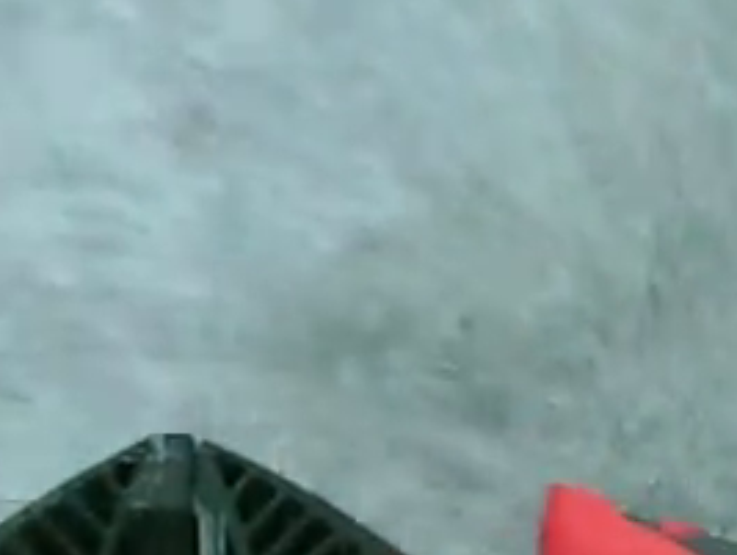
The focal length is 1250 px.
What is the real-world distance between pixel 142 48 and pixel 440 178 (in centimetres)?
4.1

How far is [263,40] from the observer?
0.15 metres

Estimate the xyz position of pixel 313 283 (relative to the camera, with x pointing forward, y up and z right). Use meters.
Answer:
(0.157, -0.001, -0.007)

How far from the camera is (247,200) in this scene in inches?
6.09

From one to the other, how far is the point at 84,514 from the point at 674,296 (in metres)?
0.09

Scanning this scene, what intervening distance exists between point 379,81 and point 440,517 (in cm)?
5.5

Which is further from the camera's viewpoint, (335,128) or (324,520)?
(335,128)

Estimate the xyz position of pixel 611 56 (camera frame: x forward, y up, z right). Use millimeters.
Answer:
(163, 28, 30)

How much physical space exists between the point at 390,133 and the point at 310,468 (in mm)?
43

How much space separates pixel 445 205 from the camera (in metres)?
0.16

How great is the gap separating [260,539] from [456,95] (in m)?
0.07

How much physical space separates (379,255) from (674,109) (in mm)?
42

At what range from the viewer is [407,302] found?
0.521ft

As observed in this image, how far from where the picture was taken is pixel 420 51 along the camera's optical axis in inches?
6.22

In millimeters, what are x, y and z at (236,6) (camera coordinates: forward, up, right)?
(154, 33, -16)

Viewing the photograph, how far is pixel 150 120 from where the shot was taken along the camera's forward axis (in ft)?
0.50

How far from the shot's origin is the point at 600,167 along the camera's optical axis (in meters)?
0.16

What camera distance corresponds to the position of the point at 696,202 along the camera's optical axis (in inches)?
6.50

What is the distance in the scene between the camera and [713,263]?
166 millimetres

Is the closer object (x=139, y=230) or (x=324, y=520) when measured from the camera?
(x=324, y=520)

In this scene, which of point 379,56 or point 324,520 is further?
point 379,56
